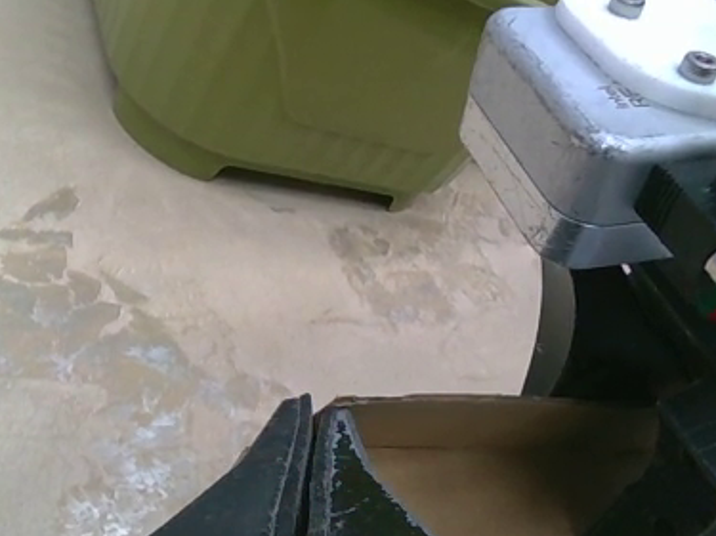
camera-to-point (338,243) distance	0.447 metres
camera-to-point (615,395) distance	0.203 metres
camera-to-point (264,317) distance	0.374 metres
